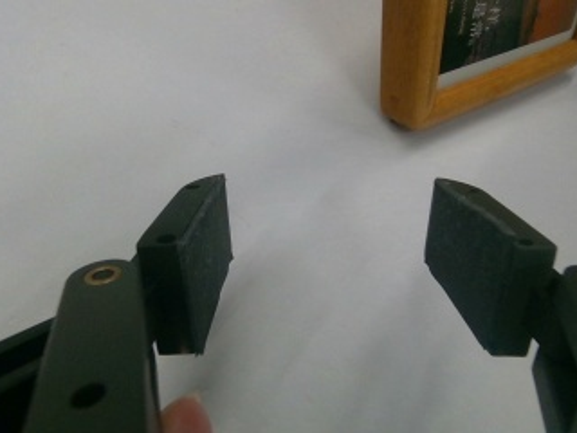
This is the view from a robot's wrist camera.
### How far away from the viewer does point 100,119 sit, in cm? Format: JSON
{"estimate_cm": 15.2}

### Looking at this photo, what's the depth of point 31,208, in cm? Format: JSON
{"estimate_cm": 13.1}

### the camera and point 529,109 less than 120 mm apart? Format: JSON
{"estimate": false}

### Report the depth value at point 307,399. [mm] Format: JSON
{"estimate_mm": 112}

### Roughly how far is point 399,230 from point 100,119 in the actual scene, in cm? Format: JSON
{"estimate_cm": 12.1}

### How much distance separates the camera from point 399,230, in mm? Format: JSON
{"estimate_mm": 144}

